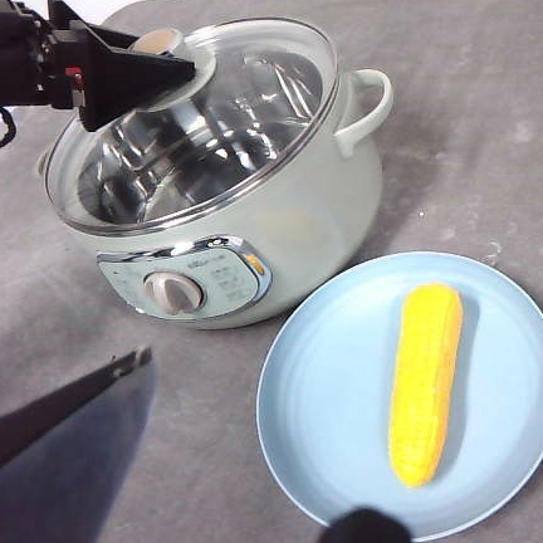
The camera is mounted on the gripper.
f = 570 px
<question>Could you tell me how long the corn is in the real world in inches? Leave out the unit.</question>
<answer>5.0</answer>
<question>Before the grasp: does the corn fit within a 3.2 inches grip aperture? Yes or no?</question>
<answer>yes</answer>
<question>How far from the camera would you say the light-blue plate is in inches? Leave out the unit.</question>
<answer>16.1</answer>
